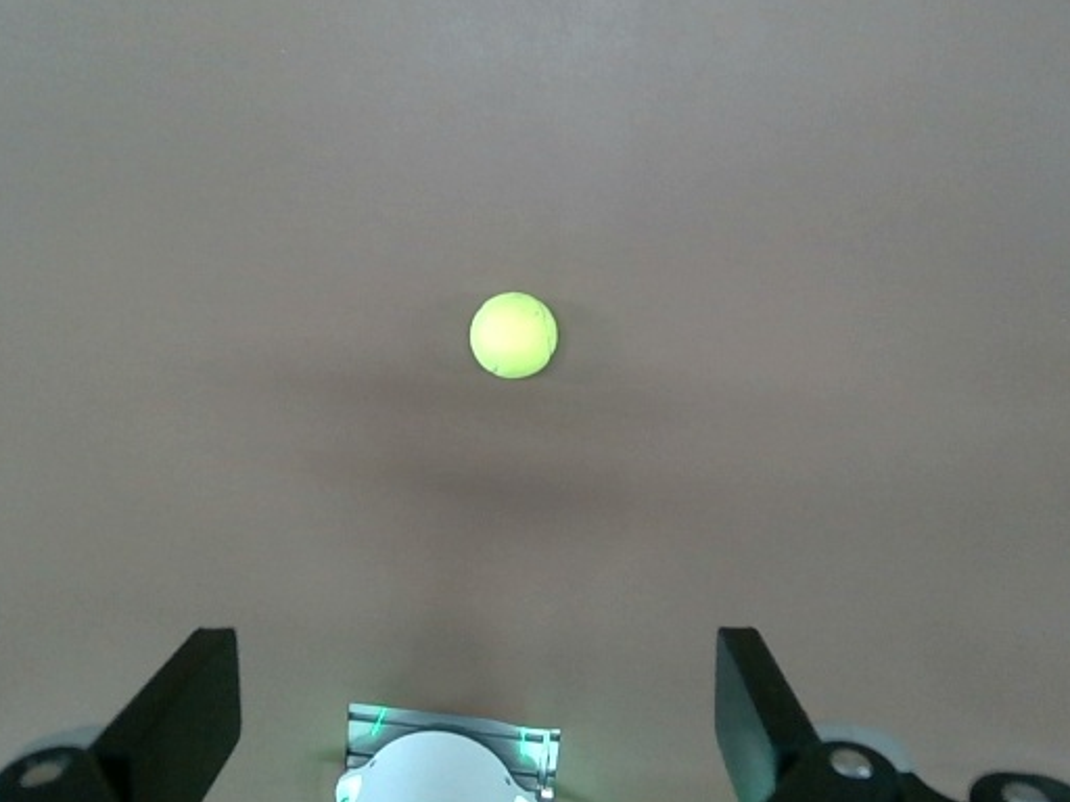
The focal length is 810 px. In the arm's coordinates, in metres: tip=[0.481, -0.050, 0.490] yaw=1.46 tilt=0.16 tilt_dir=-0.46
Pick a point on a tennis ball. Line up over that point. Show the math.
Tennis ball: at (513, 331)
Spot straight below the gripper: (551, 266)
Offset right in the picture ≈ -0.029 m
Offset up in the picture ≈ -0.040 m
Picture right, in the arm's axes = (cos(yaw), sin(yaw)) = (cos(1.46), sin(1.46)) = (0.111, 0.994)
Picture up, in the arm's axes = (-sin(yaw), cos(yaw)) = (-0.994, 0.111)
Move = offset right × picture right + offset up × picture up = -0.029 × (0.111, 0.994) + (-0.040) × (-0.994, 0.111) = (0.037, -0.033) m
Goal = tip + move = (0.481, -0.050) + (0.037, -0.033) = (0.518, -0.083) m
Length of the move = √(0.037² + (-0.033)²) = 0.050 m
Lined up before the move (within 0.02 m)? 0.050 ≥ 0.02, so no
